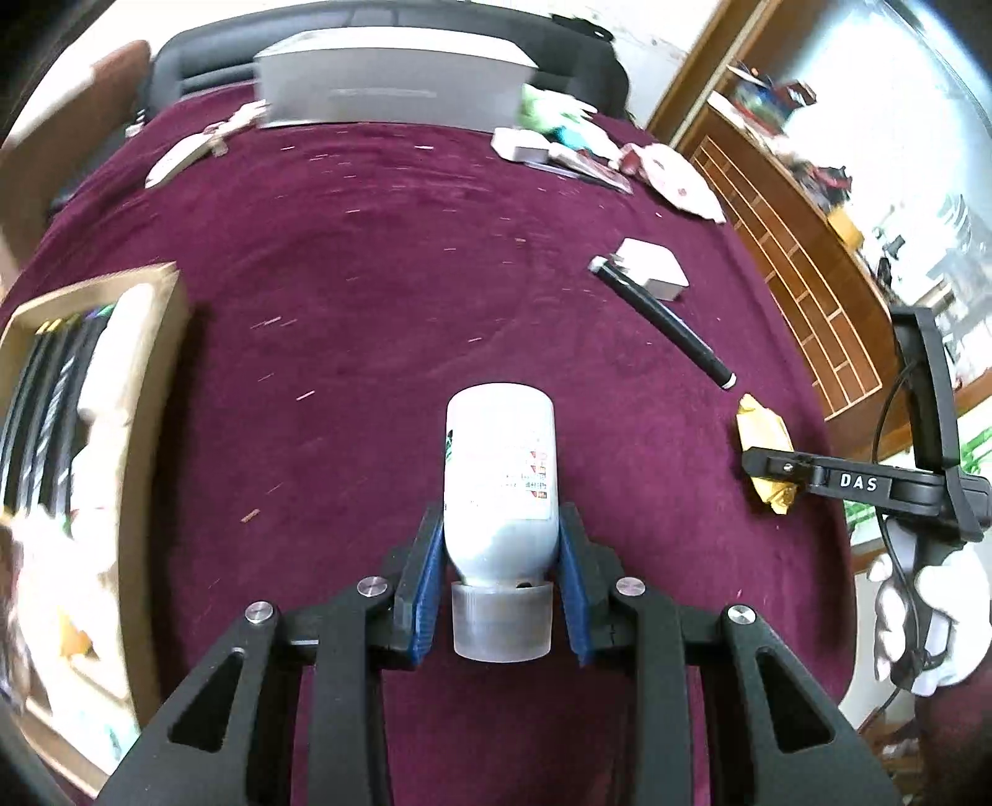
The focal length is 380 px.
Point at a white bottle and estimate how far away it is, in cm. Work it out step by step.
Pixel: (501, 469)
Endpoints: (444, 522), (558, 522)
Apparent size = 558 - 444 = 114 px
Physical size ≈ 3.0 cm
Distance = focal length × physical size / apparent size = 380 × 3.0 / 114 = 10.0 cm
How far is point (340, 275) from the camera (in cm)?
21.1
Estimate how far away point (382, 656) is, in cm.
6.1
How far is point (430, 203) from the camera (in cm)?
25.9
